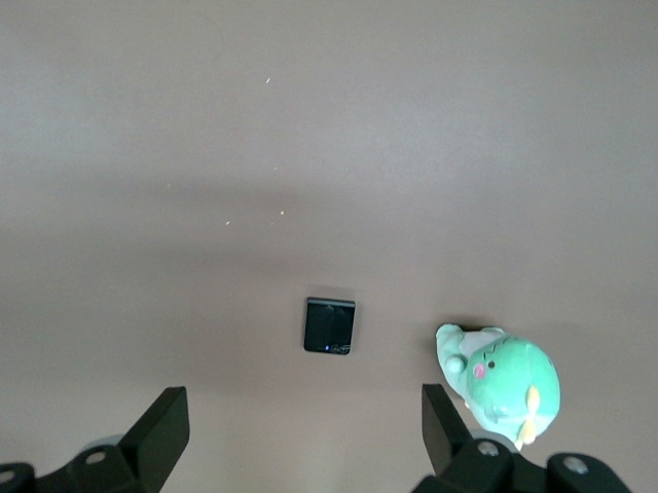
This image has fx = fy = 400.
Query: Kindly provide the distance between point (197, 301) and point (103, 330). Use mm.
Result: 159 mm
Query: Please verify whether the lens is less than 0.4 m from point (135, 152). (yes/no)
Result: no
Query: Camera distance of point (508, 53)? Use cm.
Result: 52.6 cm
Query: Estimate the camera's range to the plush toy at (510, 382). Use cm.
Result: 43.7 cm
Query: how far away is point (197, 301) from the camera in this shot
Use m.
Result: 0.601 m
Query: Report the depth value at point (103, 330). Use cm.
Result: 61.2 cm
